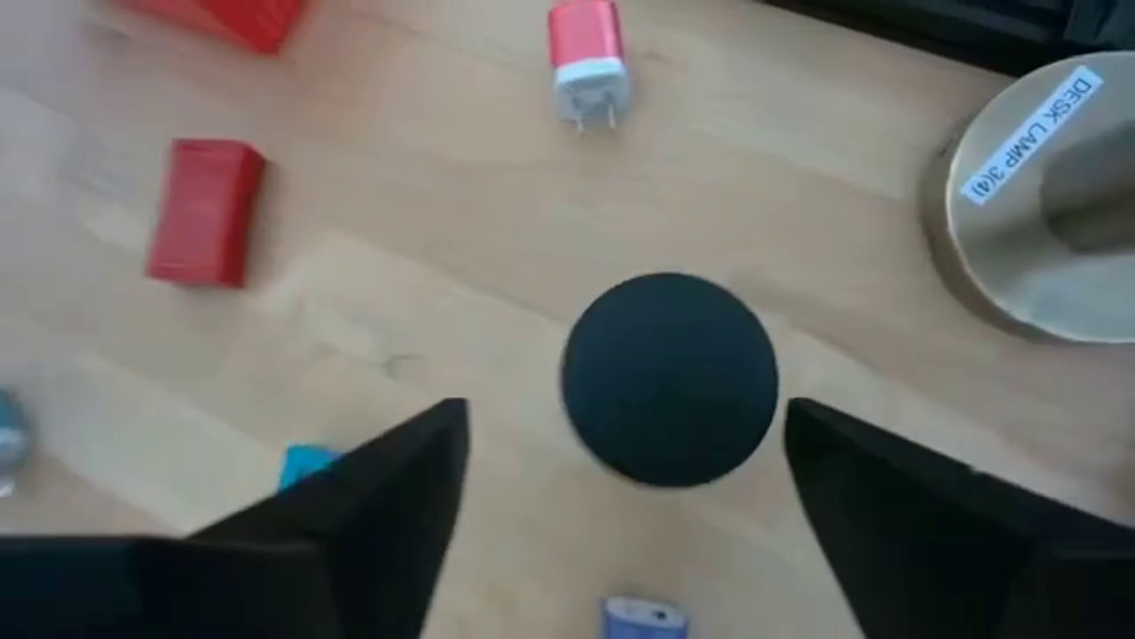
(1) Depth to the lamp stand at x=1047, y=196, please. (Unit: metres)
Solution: It's about 0.184 metres away.
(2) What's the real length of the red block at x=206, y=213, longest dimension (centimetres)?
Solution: It comes to about 6.4 centimetres.
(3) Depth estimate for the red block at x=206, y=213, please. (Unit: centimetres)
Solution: Somewhere near 24.0 centimetres.
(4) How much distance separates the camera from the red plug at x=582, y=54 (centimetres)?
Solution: Maybe 21.3 centimetres.
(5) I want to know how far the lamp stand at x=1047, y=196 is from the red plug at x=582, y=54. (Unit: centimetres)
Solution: About 16.4 centimetres.
